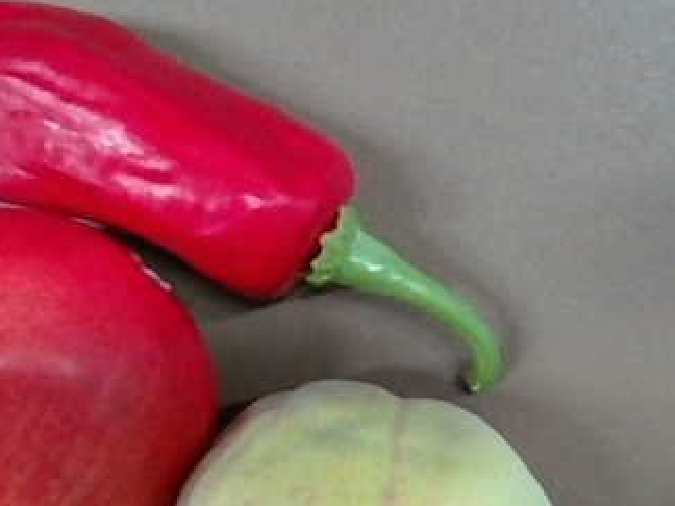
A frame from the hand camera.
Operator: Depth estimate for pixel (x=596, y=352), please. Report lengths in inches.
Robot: 6.9 in
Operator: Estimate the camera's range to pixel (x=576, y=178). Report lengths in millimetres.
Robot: 173 mm
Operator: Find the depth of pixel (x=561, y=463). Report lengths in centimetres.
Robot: 17.7 cm
